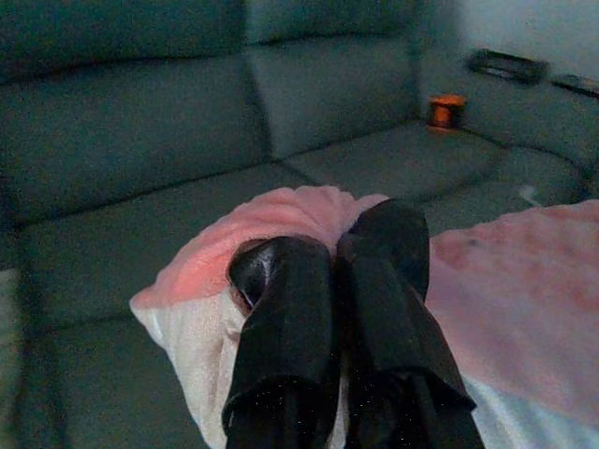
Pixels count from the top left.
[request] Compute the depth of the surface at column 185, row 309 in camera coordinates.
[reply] 5.3 inches.
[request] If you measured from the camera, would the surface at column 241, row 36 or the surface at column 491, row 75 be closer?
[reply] The surface at column 241, row 36.
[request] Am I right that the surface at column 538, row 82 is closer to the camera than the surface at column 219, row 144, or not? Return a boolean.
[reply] False
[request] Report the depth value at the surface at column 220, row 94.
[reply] 32.8 inches.
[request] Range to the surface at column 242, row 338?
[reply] 2.6 inches.
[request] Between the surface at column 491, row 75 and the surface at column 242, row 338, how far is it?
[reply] 46.6 inches.
